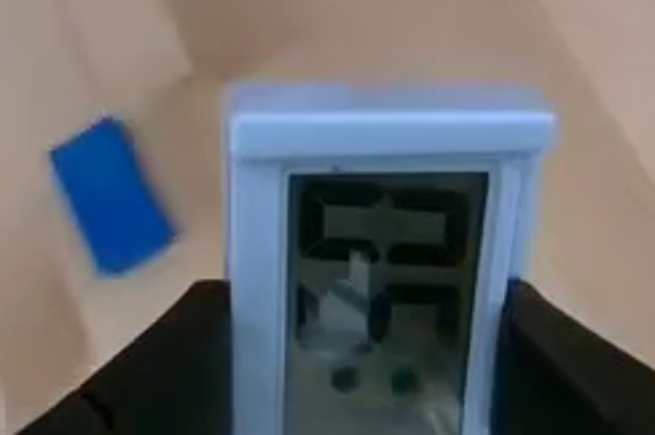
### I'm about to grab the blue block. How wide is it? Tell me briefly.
Around 3.4 cm across.

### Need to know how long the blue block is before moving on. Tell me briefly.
Approximately 6.2 cm.

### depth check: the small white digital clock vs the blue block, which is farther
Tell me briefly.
Probably the blue block.

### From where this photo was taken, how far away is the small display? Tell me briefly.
Somewhere near 9.5 cm.

